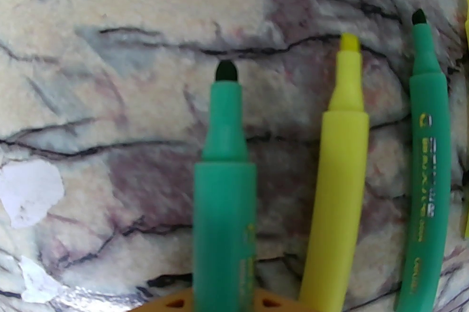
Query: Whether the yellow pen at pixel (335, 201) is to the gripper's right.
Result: yes
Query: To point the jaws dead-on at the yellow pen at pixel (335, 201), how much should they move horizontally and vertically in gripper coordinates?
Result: right by 0.029 m; up by 0.025 m
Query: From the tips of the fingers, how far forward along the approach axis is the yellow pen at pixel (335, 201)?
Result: 0.008 m
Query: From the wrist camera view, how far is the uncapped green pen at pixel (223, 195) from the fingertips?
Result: 0.040 m
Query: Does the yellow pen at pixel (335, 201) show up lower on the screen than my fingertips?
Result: no
